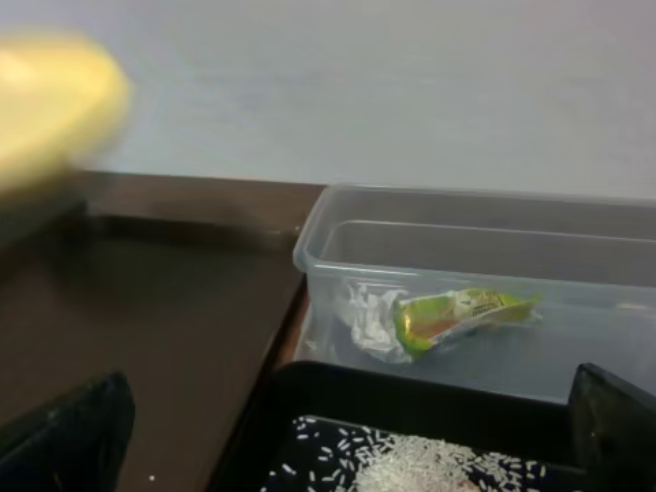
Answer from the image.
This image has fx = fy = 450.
Fingertips to the pale yellow plate at (19, 97), what's the distance in millimeters?

379 millimetres

